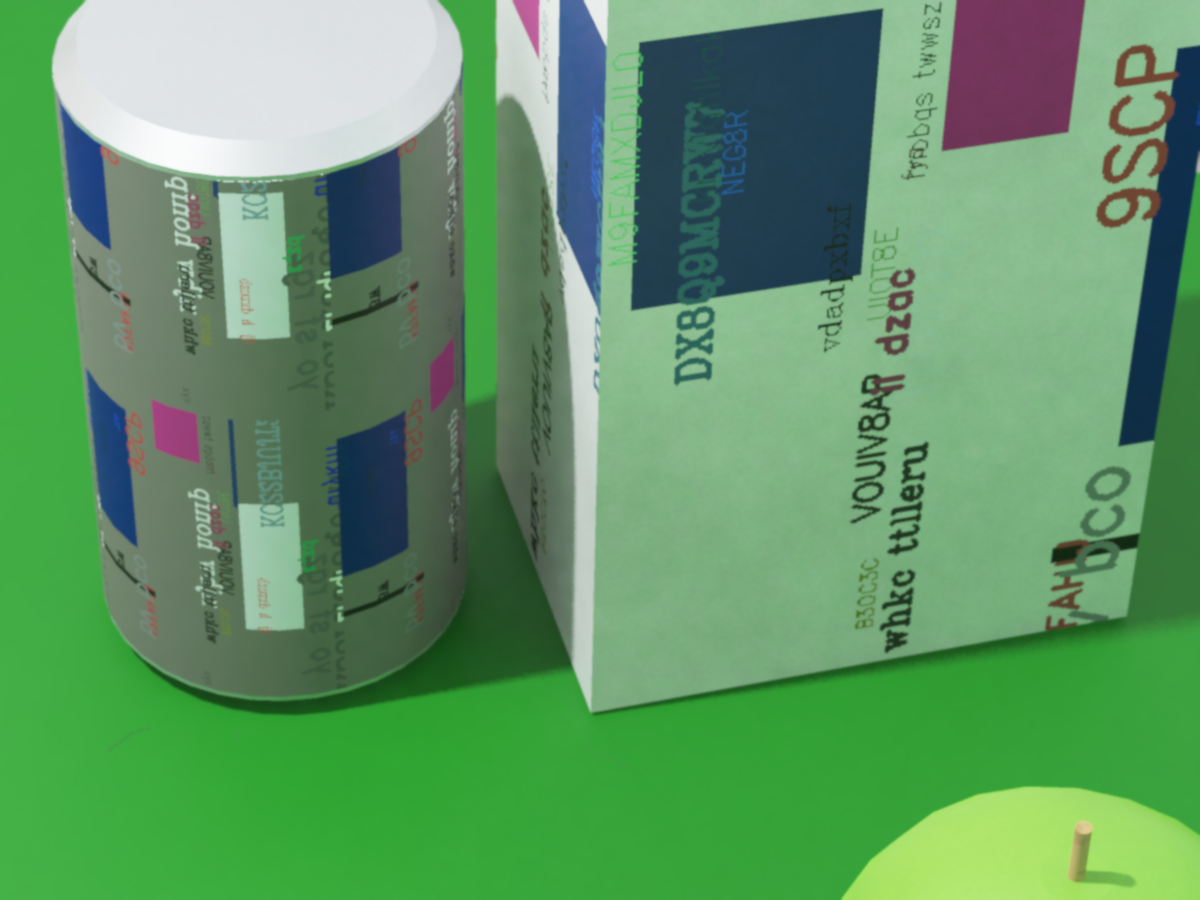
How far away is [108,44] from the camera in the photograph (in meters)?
0.573

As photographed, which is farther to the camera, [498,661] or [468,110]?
[468,110]

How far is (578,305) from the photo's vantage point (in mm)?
588

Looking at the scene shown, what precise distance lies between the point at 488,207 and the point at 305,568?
0.156 meters

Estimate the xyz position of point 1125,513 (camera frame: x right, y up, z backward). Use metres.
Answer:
(0.093, -0.011, -0.635)

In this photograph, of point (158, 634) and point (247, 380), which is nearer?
point (247, 380)

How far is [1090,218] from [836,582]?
0.083m

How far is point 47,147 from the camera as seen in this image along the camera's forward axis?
29.84 inches

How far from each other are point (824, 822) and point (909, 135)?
0.124 metres

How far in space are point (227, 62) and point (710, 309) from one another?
0.087 meters

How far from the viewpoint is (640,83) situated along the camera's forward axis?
54.5 centimetres

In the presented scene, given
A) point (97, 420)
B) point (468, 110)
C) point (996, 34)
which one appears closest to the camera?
point (996, 34)

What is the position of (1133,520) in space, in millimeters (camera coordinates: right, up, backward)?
(95, -13, -637)

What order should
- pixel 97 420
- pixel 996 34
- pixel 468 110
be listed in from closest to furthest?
pixel 996 34, pixel 97 420, pixel 468 110

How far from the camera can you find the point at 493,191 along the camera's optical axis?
2.457 ft

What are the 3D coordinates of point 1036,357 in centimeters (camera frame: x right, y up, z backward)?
(7.4, 1.6, -60.5)

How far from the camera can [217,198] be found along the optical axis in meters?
0.556

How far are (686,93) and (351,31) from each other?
0.202 ft

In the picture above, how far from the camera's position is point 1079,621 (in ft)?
2.134

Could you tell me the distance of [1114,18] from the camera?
56.2 centimetres

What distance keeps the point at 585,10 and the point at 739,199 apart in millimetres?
40

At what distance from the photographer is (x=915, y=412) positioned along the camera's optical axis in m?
0.606
